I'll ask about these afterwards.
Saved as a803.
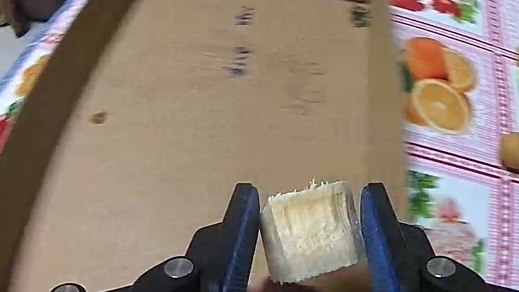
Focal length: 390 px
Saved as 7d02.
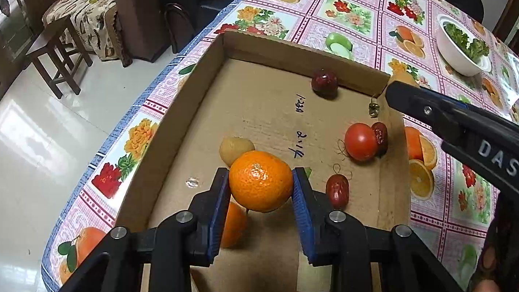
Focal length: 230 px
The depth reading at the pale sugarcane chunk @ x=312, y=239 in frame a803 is 10.2 cm.
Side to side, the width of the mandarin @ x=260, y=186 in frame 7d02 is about 3.2 cm.
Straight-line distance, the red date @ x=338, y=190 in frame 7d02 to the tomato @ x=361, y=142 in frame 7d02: 4.9 cm.
